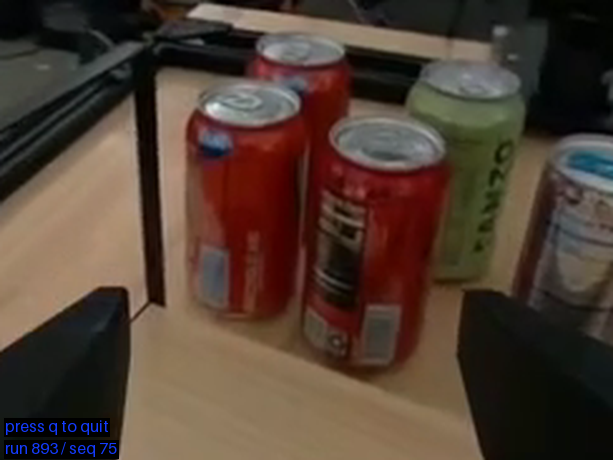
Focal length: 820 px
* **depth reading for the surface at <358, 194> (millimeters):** 377
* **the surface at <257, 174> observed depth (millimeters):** 409
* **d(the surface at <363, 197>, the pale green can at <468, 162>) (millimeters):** 102
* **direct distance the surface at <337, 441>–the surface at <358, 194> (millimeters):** 109
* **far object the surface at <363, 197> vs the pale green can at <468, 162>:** pale green can at <468, 162>
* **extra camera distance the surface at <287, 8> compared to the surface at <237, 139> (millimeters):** 1979
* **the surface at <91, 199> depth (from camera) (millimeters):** 558
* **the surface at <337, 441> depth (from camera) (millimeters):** 340
